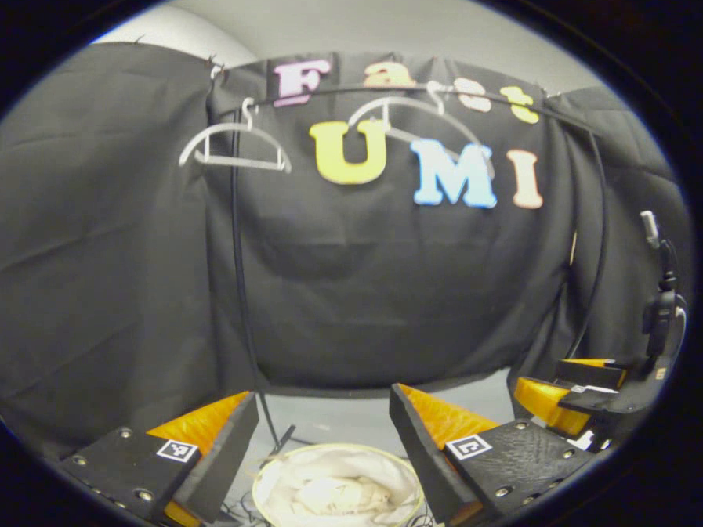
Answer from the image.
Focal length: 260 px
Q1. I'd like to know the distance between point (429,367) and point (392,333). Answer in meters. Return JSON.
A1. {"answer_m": 0.363}

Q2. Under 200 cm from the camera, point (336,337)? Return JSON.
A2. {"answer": true}

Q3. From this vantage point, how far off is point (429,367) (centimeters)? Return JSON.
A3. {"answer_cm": 120.0}

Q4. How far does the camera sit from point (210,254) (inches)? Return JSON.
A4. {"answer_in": 39.9}

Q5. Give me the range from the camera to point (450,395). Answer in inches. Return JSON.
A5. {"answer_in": 47.3}

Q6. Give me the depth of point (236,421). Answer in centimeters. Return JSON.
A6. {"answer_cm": 9.1}

